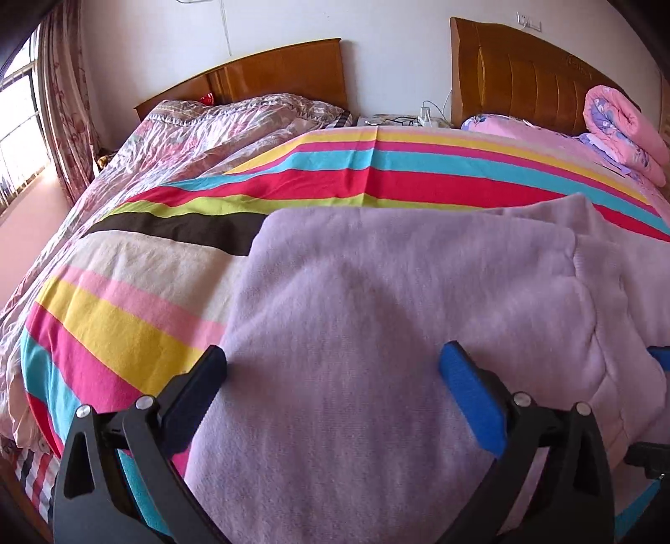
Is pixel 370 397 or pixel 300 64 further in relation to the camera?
pixel 300 64

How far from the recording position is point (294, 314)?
0.421 feet

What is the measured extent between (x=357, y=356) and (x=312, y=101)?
1497 mm

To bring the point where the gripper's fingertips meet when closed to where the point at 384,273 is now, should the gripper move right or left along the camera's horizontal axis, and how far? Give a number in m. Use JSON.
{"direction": "right", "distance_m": 0.028}

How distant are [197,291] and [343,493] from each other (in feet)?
0.556

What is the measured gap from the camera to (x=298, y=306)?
5.19 inches

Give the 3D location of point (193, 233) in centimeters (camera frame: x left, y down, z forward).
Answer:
(13.9, -4.1, 22.6)

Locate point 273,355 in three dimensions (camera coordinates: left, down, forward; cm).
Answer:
(2.8, 3.7, 11.5)

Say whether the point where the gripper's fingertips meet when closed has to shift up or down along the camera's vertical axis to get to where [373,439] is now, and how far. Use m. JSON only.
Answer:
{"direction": "down", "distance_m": 0.027}

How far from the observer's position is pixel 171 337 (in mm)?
153

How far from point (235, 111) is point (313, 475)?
147.3 cm

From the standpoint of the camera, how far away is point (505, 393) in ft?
0.226

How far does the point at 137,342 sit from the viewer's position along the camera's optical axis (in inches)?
5.64

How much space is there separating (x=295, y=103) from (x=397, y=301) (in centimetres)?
137.3

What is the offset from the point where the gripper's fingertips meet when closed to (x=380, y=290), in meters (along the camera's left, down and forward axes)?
(-0.025, -0.027, 0.006)

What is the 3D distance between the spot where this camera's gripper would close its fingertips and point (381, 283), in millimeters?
41

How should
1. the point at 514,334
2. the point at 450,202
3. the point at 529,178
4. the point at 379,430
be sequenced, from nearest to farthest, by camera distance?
1. the point at 379,430
2. the point at 514,334
3. the point at 450,202
4. the point at 529,178

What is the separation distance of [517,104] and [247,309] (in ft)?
5.421

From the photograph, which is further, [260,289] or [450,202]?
[450,202]

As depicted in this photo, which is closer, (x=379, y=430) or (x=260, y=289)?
(x=379, y=430)

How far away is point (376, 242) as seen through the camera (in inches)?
5.81

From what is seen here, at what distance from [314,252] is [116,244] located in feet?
0.824

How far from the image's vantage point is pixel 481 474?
2.76 inches

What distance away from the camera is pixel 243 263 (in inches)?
7.79

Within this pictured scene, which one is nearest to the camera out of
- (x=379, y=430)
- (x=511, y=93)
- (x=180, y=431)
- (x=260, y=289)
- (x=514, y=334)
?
(x=180, y=431)

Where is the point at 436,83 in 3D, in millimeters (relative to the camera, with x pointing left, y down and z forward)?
(-598, -1118, 1112)

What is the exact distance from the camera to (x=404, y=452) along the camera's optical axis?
0.259 ft
